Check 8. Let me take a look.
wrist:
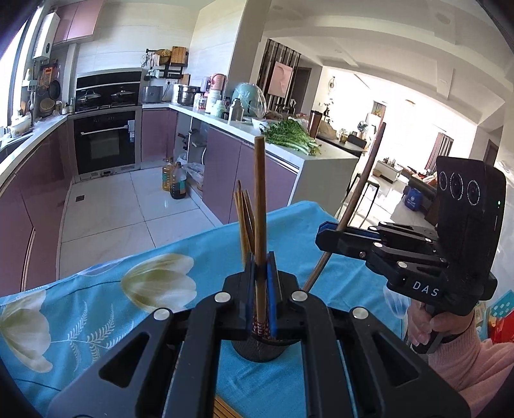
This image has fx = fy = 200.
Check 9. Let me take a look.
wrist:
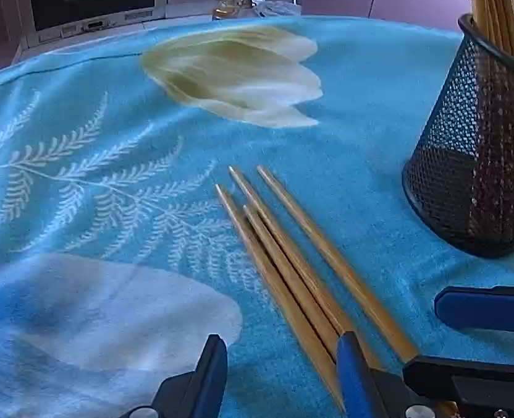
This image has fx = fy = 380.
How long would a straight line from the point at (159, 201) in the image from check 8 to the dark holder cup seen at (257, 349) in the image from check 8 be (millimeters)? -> 1731
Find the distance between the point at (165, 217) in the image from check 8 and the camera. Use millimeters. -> 1496
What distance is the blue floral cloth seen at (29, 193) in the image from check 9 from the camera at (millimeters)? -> 164
